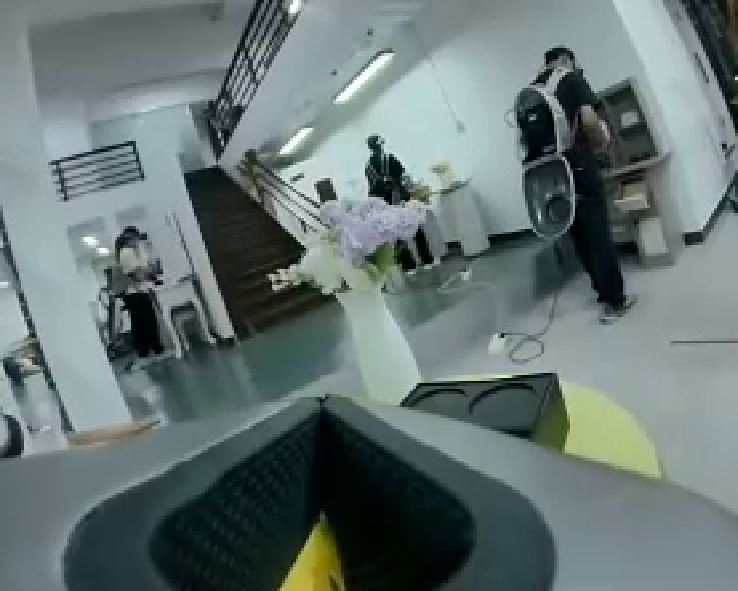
(1) How far off is the spot at pixel <664, 105> from whoever took this picture?
A. 2.45 m B. 1.24 m
Solution: A
(2) What is the depth value of the spot at pixel <542, 334>?
A. 2.38 m B. 5.09 m
Solution: A
(3) between the spot at pixel <275, 147> and the container at <512, 405> which is further from camera
A. the container at <512, 405> B. the spot at pixel <275, 147>
Solution: B
(4) Give me the range from the camera to the spot at pixel <544, 397>.
A. 0.81 m B. 0.21 m C. 0.41 m
Solution: C
(5) Give me the depth of the spot at pixel <611, 374>.
A. 0.79 m B. 1.73 m C. 1.17 m D. 0.54 m
Solution: B
(6) Checking: how far is the spot at pixel <483, 400> from my camera right now?
A. 0.45 m B. 0.14 m C. 0.25 m D. 0.82 m
Solution: A
(7) In this picture, how far from the camera is the spot at pixel <1, 121>?
A. 2.40 m B. 1.25 m
Solution: B
(8) If you stretched a string from the container at <512, 405> straight to the spot at pixel <483, 400>, how long would it be?
A. 0.04 m B. 0.02 m
Solution: A
